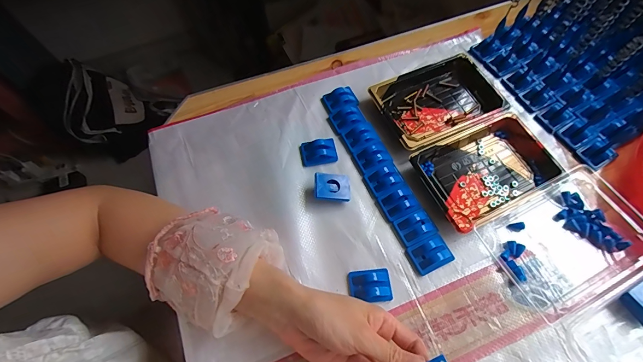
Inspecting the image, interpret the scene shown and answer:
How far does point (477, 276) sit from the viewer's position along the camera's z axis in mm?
358

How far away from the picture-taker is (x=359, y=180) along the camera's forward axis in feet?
1.347

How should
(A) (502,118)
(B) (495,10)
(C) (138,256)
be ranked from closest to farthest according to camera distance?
(C) (138,256) < (A) (502,118) < (B) (495,10)

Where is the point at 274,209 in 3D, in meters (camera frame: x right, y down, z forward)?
(-0.057, 0.035, 0.390)

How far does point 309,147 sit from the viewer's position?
421 mm

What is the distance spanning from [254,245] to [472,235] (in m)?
0.251

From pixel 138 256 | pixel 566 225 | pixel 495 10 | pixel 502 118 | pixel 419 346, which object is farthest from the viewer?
pixel 495 10

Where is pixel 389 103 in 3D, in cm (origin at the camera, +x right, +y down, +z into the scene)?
(9.8, -11.2, 46.6)

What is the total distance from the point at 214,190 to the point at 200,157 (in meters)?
0.054

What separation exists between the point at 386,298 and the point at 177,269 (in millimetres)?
212

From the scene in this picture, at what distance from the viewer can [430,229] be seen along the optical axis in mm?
372

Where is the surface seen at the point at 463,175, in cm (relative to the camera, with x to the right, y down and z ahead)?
(18.2, -0.7, 41.2)

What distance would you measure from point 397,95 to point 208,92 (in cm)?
27.9

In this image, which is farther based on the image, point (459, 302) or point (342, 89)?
point (342, 89)

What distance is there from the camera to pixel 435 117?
0.454 metres

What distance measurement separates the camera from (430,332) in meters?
0.333

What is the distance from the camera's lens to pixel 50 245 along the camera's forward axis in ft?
0.929

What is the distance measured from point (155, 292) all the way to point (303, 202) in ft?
0.593

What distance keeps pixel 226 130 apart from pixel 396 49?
0.297 meters

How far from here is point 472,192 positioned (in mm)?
402

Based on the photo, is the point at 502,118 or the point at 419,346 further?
the point at 502,118

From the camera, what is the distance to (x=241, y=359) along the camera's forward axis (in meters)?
0.326

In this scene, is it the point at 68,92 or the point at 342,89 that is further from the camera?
the point at 68,92
